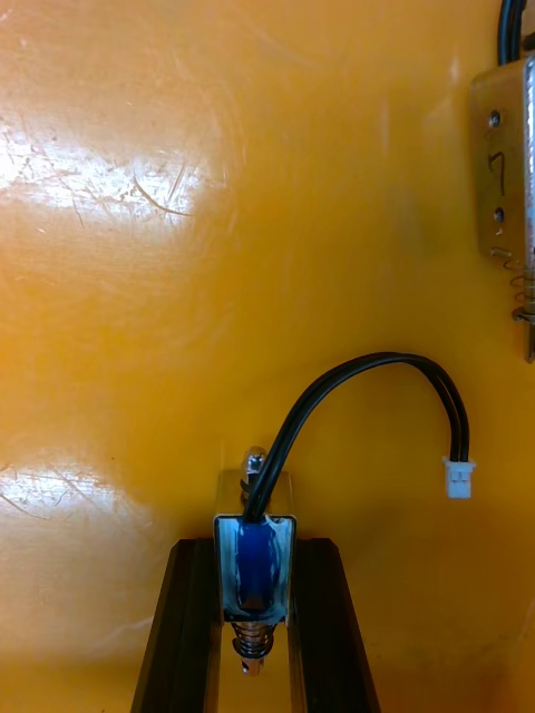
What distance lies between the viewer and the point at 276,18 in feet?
0.23

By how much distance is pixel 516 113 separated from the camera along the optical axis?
64 millimetres

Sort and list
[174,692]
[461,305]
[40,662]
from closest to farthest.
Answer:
1. [174,692]
2. [461,305]
3. [40,662]

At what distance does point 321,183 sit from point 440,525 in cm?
8.3

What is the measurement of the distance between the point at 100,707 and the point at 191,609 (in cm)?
6.7

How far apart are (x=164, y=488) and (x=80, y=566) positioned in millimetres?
29

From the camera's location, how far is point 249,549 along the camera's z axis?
8.6 cm

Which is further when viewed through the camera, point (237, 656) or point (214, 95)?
point (237, 656)

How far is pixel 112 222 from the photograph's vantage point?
0.08 m

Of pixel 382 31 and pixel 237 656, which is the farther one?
pixel 237 656

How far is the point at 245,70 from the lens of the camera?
73 mm

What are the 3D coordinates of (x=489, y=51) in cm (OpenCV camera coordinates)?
(4.0, -5.0, 7.4)

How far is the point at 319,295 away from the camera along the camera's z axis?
8.5cm

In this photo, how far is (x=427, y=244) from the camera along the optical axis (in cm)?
8.3

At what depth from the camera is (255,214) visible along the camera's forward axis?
0.08 meters

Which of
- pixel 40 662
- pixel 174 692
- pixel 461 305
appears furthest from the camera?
pixel 40 662

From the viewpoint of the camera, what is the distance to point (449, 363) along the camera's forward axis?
0.299ft

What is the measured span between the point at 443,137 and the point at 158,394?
7.2 centimetres

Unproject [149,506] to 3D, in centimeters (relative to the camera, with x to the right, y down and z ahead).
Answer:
(-2.4, 3.6, 9.7)

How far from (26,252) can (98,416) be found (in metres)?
0.04

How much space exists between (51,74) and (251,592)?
0.10 metres

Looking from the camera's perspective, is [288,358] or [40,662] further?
[40,662]

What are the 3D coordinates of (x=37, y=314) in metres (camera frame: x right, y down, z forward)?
(-0.042, -0.006, 0.083)
